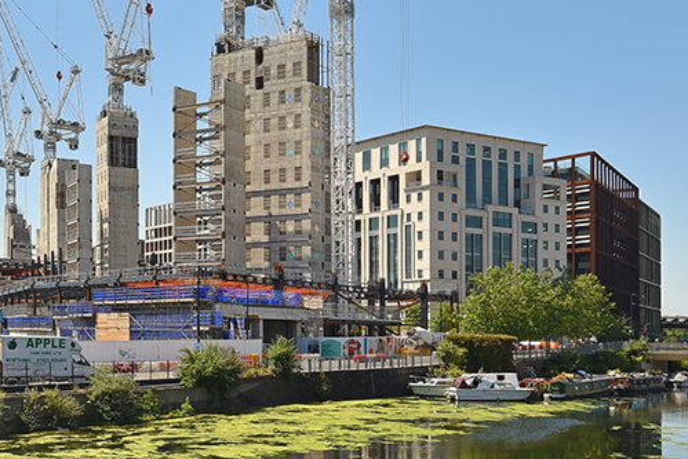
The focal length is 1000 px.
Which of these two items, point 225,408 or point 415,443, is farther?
point 225,408

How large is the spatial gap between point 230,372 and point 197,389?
263 cm

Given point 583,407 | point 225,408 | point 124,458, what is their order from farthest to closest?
point 583,407 → point 225,408 → point 124,458

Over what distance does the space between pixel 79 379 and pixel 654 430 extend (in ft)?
116

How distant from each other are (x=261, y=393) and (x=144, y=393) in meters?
12.1

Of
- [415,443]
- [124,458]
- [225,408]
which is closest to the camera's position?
[124,458]

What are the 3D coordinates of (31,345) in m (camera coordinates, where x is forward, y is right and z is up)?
(57.63, -18.22, -6.75)

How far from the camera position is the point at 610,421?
71185mm

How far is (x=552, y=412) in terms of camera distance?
75376mm

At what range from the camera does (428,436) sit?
188 feet

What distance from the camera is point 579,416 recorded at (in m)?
73.6

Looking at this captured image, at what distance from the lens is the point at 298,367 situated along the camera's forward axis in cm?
7390

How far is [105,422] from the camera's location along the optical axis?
54998 millimetres

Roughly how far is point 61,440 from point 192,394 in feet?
49.5

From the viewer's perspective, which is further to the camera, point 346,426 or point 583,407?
point 583,407

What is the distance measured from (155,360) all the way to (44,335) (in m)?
11.8

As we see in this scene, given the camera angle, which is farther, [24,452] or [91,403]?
[91,403]

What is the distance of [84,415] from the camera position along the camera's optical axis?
54.0 metres

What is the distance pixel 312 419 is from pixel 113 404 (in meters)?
13.1

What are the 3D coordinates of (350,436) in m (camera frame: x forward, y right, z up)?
(55.63, 0.29, -11.20)

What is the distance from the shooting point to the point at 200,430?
54.5 m

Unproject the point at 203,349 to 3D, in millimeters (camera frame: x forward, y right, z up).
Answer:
(65663, -9251, -7827)

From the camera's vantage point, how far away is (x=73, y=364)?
59154mm
